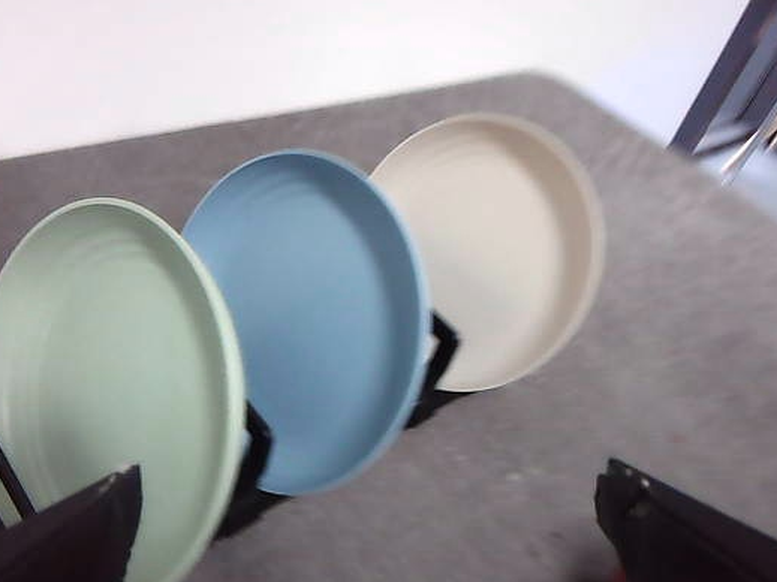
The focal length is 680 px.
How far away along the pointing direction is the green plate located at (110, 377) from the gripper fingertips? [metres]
0.223
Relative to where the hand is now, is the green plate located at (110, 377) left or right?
left
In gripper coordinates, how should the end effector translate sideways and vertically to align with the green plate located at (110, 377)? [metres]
left 0.142; down 0.072
